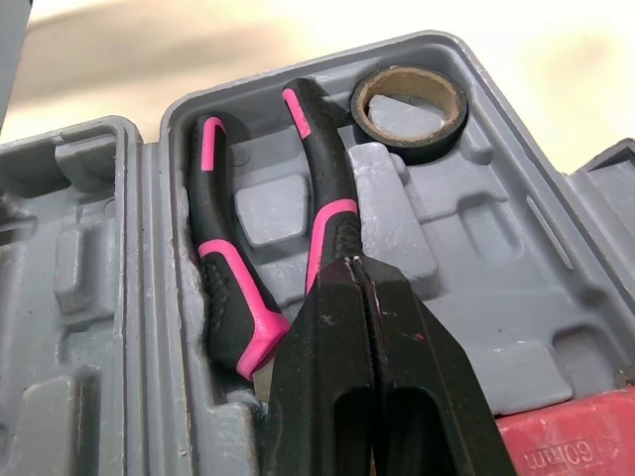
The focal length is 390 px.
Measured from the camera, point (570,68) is 6.2 inches away.
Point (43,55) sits 8.3 inches from the camera.
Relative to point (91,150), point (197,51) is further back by 1.9 inches.
